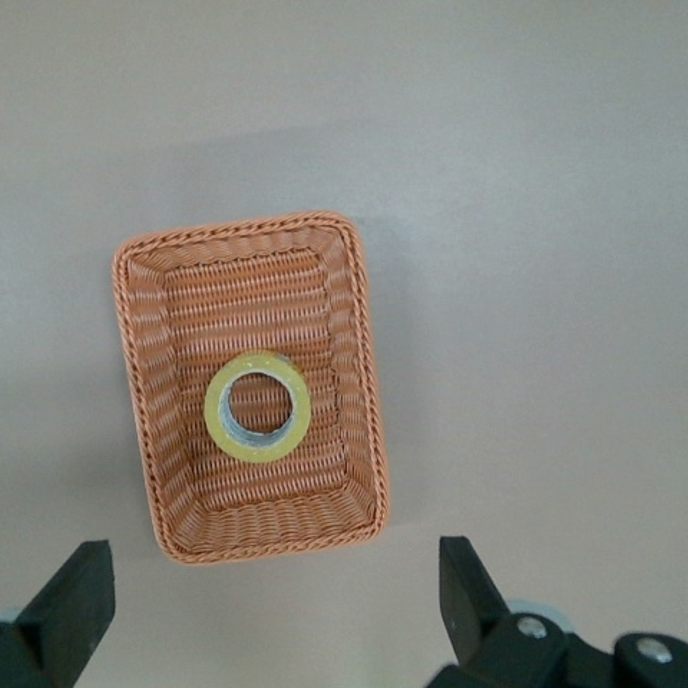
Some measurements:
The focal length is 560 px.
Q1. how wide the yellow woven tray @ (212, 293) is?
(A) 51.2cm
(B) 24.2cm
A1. (B) 24.2cm

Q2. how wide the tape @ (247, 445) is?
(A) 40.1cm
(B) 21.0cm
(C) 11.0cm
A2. (C) 11.0cm

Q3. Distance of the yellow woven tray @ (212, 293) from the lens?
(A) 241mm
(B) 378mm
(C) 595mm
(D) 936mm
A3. (C) 595mm

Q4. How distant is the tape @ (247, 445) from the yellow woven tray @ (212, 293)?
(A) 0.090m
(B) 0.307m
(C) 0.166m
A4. (C) 0.166m

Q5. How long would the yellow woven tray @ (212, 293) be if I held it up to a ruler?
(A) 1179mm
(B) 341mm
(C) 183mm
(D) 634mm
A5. (B) 341mm

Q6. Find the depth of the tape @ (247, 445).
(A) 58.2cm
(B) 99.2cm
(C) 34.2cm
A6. (A) 58.2cm

